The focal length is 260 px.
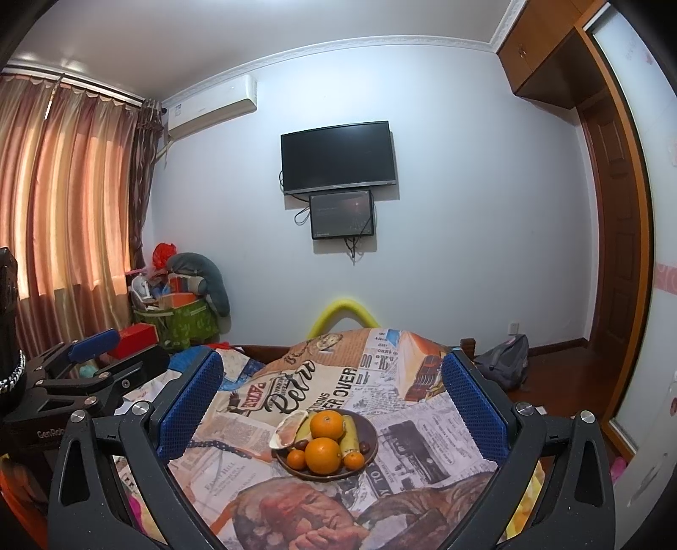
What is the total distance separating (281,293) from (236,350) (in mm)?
668

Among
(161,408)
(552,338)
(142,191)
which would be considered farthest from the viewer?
(142,191)

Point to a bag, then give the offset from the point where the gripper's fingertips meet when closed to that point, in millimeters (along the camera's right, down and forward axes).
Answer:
[506,360], offset (1060, 444, 1141)

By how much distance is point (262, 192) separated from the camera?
68.13 inches

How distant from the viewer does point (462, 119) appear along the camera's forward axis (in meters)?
1.387

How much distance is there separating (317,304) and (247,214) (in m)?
0.817

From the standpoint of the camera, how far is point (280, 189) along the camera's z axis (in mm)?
1705

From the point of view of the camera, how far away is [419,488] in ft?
0.980

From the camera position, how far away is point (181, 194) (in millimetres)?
1860

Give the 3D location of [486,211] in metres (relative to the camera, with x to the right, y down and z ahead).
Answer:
(1.039, -0.461, 1.477)

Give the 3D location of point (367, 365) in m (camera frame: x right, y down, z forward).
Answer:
(0.113, 0.260, 0.770)

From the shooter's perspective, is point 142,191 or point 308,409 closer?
point 308,409

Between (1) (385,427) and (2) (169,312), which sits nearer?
(1) (385,427)

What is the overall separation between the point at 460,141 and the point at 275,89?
1.401 m

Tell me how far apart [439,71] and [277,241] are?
177.4 cm

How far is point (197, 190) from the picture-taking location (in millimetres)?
1824

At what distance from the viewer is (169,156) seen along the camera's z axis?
183.5cm

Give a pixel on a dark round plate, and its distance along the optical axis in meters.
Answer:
[369,427], 0.458 meters

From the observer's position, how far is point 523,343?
130.9 cm
